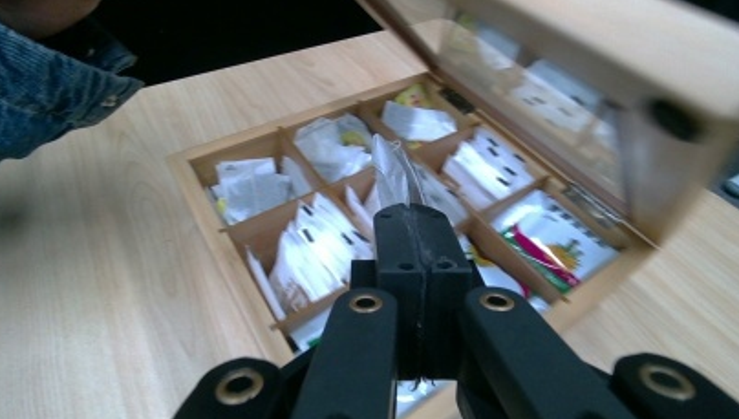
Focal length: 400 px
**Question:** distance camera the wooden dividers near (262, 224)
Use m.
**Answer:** 0.242 m

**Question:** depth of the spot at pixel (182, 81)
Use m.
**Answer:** 0.446 m

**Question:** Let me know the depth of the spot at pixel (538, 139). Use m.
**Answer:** 0.271 m

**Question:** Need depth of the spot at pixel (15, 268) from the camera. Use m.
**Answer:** 0.288 m

